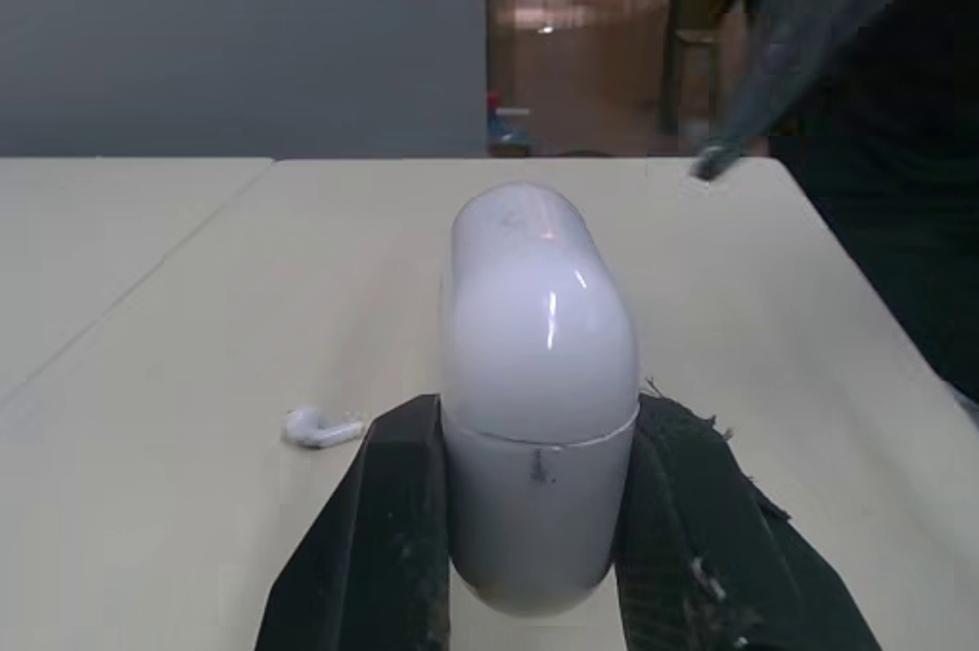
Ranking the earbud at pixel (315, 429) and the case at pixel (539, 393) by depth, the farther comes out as the earbud.
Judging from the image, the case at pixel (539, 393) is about 5.1 centimeters long.
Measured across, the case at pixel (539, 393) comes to 2.0 centimeters.
